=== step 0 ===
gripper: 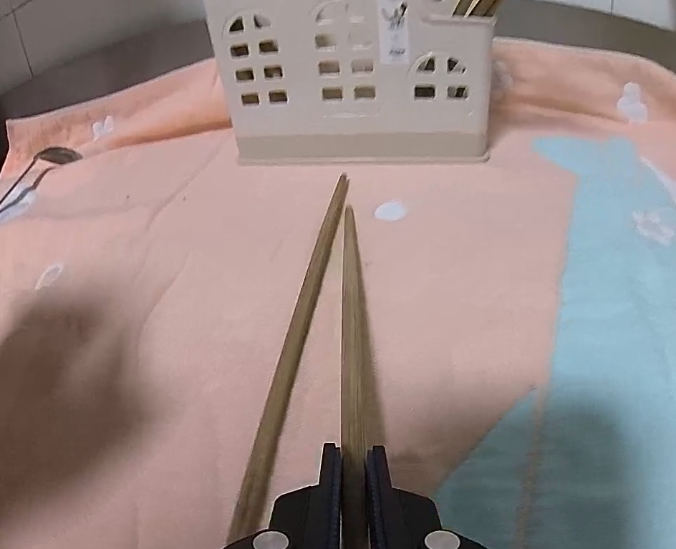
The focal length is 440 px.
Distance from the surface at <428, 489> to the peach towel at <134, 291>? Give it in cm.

18.5

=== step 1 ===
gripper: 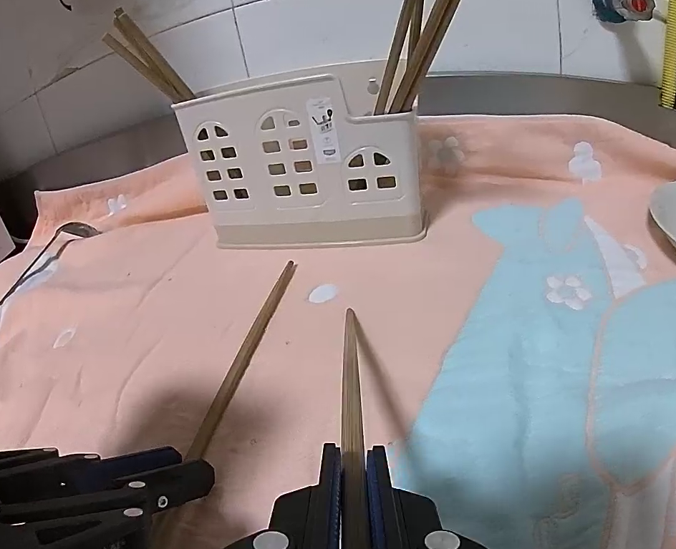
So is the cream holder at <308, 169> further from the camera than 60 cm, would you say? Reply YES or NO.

NO

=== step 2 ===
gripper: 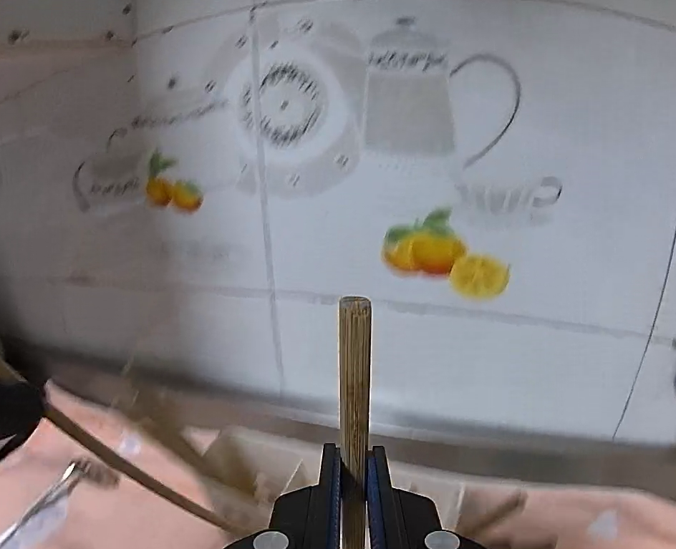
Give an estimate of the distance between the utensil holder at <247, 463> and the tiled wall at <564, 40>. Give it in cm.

41.2

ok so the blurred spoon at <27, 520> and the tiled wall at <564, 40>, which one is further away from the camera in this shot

blurred spoon

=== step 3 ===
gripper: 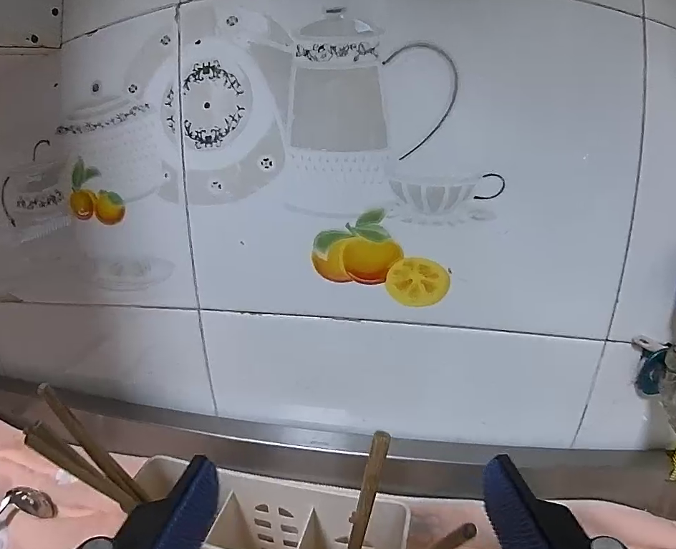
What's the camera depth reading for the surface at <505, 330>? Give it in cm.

31.4

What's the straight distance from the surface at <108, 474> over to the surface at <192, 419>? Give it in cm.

14.6

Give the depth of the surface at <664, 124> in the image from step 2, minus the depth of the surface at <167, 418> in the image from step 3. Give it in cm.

-14.4

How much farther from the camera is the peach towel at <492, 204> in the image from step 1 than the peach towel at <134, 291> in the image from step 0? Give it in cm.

16.9

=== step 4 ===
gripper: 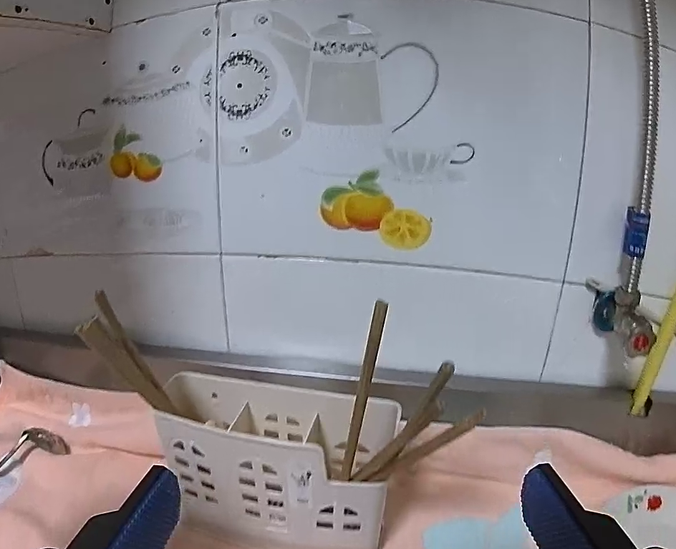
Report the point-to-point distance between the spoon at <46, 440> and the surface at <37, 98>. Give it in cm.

40.5

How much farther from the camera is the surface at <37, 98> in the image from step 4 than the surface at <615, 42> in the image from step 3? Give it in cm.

17.2

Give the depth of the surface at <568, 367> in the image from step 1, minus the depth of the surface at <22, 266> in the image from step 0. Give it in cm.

-5.7

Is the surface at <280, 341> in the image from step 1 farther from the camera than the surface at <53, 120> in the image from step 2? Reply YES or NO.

NO

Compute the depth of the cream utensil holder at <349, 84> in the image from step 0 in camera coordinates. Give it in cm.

27.9

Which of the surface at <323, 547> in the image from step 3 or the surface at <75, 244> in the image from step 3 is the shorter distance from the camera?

surface at <323, 547> in the image from step 3

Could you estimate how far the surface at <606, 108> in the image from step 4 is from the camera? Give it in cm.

32.3

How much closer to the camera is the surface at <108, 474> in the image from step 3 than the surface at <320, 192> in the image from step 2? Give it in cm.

10.6

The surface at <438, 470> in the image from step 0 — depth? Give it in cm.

13.6

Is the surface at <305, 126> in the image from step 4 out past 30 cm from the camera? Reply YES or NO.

YES

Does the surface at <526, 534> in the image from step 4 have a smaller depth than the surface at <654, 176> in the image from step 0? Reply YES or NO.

NO

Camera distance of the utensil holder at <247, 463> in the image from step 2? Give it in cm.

34.3

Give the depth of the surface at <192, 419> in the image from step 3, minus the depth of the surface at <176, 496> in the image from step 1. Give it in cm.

22.4

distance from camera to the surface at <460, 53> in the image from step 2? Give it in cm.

27.5

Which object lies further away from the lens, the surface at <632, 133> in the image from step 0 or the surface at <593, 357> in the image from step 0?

surface at <632, 133> in the image from step 0

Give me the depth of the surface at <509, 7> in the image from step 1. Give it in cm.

36.0

